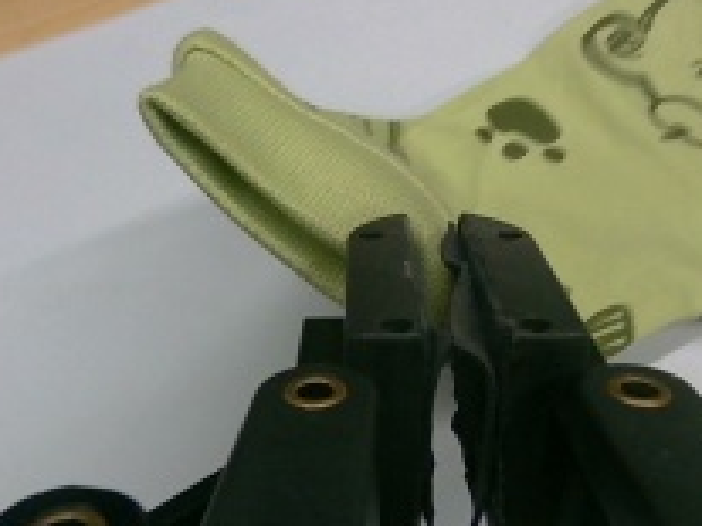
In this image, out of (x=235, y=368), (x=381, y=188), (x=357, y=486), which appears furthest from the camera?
(x=235, y=368)

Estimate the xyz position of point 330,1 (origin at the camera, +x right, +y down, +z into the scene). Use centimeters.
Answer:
(-0.7, -9.4, 27.3)

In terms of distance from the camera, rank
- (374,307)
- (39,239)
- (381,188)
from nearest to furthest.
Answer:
(374,307), (381,188), (39,239)

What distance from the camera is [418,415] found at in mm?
86

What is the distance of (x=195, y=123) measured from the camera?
141 millimetres

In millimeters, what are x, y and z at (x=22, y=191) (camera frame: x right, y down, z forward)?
(-102, -22, 235)

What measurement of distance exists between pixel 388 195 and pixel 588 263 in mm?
93

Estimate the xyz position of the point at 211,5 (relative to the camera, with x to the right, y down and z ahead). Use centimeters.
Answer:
(-5.0, -9.3, 27.5)

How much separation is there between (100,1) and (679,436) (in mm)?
296

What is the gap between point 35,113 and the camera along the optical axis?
0.25 m

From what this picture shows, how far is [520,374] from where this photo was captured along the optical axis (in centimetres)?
8.4

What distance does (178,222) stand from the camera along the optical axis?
0.743 feet

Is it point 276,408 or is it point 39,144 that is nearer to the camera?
point 276,408

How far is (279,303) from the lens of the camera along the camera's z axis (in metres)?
0.21

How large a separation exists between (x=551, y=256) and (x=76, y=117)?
16.0 cm

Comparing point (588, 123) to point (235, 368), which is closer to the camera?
point (235, 368)

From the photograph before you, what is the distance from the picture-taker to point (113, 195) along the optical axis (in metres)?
0.23

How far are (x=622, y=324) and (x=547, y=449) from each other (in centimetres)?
12.6

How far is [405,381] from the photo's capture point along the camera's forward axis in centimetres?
8.5

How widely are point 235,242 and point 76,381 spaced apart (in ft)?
0.19

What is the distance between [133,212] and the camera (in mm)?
229

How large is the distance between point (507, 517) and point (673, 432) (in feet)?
0.08

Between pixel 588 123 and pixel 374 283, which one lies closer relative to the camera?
pixel 374 283
